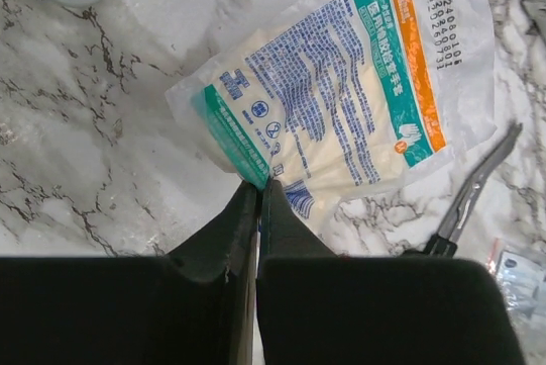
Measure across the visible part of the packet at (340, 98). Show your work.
Actual size ≈ 11.7 cm
Opposite edges: (222, 167), (489, 12)
Size in pixels = √((489 − 222)² + (167 − 12)²) = 309 px
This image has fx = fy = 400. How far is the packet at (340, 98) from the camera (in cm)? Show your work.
Depth = focal length × actual size ÷ size in pixels = 400 × 11.7 ÷ 309 = 15.1 cm
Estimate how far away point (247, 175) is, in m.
0.138
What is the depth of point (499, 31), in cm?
25.8
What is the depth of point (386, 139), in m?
0.163
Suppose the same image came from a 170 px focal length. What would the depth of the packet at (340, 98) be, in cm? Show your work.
Depth = focal length × actual size ÷ size in pixels = 170 × 11.7 ÷ 309 = 6.4 cm
